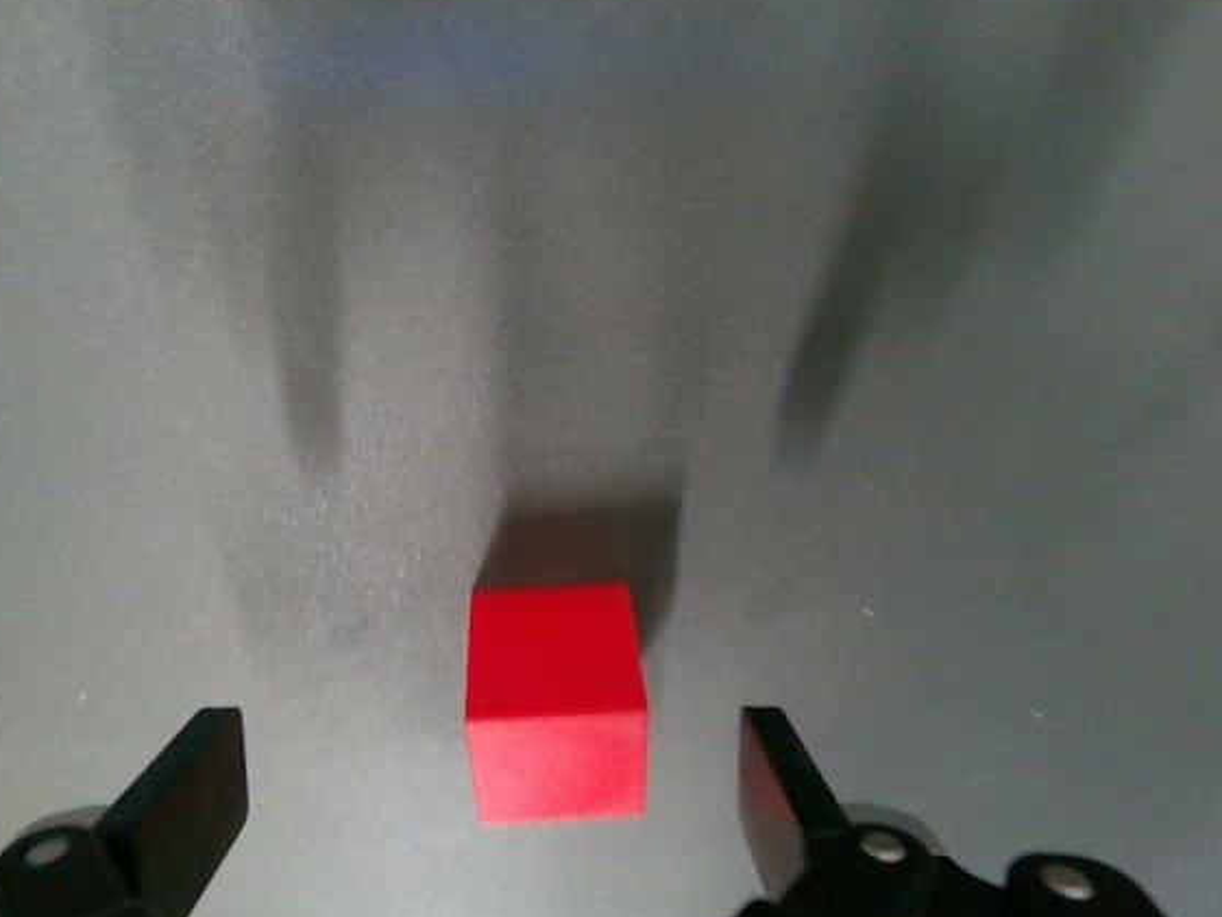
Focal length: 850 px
teleop here, will the red cube fit between the pads at 2.3 centimeters open? Yes or no?
No.
